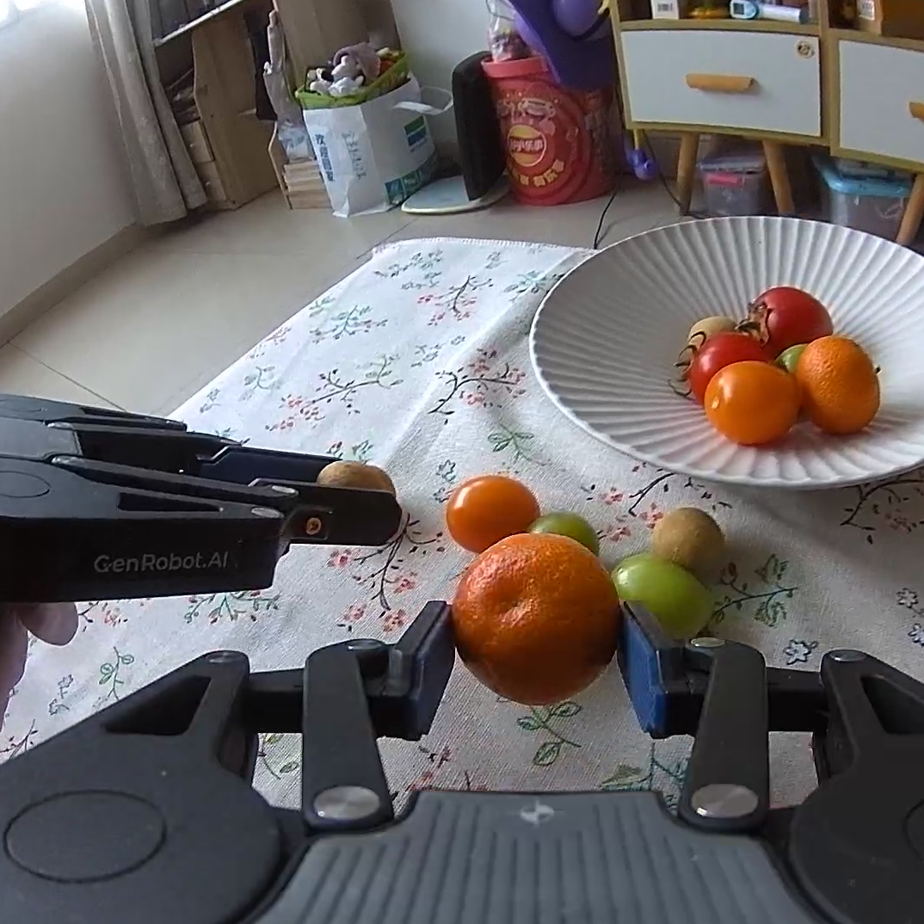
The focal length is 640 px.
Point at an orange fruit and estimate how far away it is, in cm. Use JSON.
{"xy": [537, 610], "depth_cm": 12.3}
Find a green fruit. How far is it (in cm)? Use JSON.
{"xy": [680, 602], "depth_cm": 19.1}
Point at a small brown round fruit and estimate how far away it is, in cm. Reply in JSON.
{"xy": [690, 540], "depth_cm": 20.5}
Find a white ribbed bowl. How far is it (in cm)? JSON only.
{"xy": [608, 334], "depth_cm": 29.0}
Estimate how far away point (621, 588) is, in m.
0.199
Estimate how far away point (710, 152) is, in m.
1.094
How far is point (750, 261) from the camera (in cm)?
31.7
